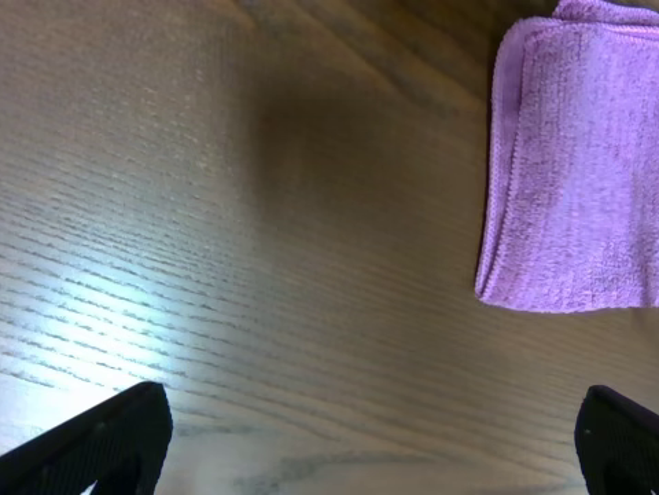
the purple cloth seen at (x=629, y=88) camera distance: 0.242m.
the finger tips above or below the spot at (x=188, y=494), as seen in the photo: Above.
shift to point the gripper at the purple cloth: Right: 0.143m, up: 0.044m.
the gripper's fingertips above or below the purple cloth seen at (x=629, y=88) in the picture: Below.
